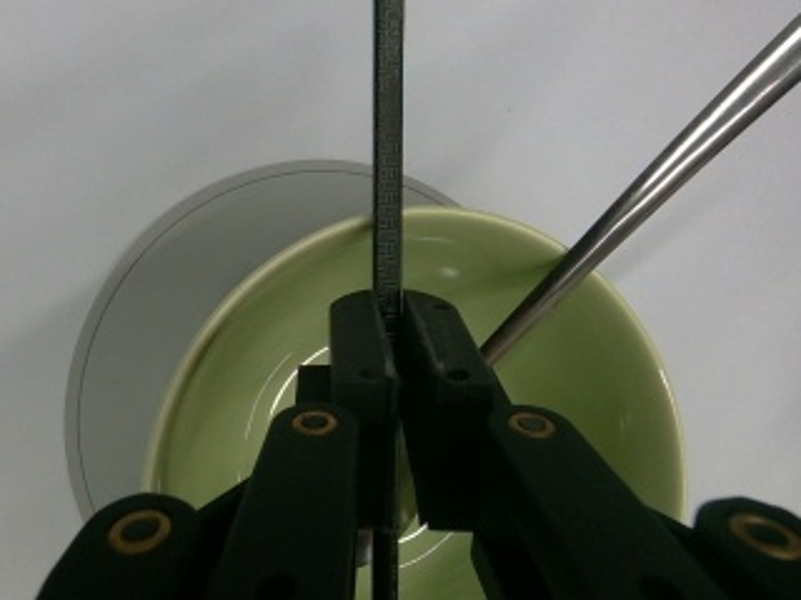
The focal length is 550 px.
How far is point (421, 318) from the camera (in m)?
0.091
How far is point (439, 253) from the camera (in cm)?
13.0
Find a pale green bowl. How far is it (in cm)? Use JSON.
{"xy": [581, 368], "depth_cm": 14.4}
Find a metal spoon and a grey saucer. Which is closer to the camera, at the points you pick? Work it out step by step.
Metal spoon: pixel (737, 101), depth ~ 10.1 cm
Grey saucer: pixel (231, 226), depth ~ 17.0 cm
Comparison: 10.1 < 17.0
Closer to the camera: metal spoon
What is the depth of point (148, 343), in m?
0.162
